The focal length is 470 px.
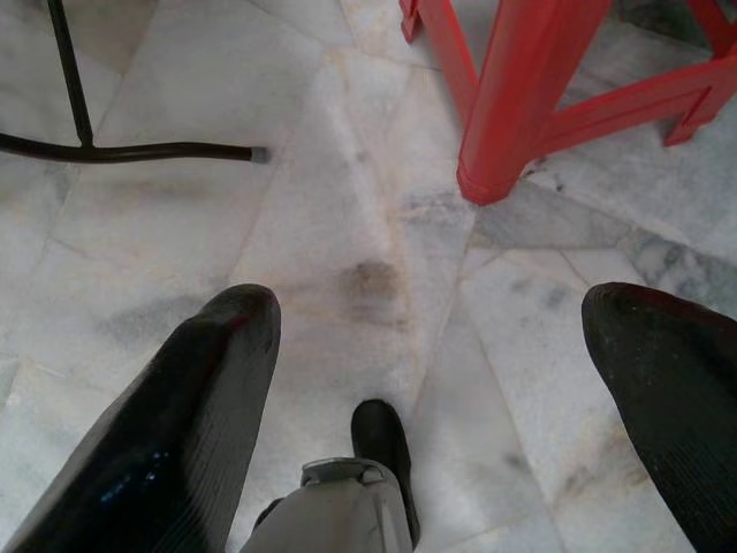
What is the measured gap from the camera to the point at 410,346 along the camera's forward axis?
25.83 inches

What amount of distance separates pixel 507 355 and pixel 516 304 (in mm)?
72

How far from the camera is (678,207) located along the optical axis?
65.5 cm

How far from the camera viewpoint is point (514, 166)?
0.571 metres

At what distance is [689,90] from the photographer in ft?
1.778

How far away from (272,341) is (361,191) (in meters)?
0.621

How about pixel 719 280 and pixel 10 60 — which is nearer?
pixel 719 280

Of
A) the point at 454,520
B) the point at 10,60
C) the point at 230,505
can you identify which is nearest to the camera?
the point at 230,505

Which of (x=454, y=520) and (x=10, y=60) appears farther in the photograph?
(x=10, y=60)

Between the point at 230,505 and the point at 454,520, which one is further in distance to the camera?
the point at 454,520

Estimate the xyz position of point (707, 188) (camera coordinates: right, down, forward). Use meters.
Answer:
(0.490, -0.121, 0.658)

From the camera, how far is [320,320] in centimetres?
67.7

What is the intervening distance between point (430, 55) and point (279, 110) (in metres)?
0.261

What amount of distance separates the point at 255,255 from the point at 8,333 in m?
0.421

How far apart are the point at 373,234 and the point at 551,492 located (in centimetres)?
42.8

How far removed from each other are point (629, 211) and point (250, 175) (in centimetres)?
57.4

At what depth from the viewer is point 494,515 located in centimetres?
60.8

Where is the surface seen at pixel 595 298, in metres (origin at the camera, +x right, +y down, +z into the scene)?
(0.050, 0.006, 0.101)

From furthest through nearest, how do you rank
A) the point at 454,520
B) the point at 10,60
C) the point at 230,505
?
the point at 10,60 → the point at 454,520 → the point at 230,505

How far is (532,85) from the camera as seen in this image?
1.391 ft

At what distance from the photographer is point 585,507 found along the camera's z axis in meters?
0.599

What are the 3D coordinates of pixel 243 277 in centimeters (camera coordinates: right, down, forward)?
(-18.9, 0.7, 70.4)

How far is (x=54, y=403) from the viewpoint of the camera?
2.298 feet
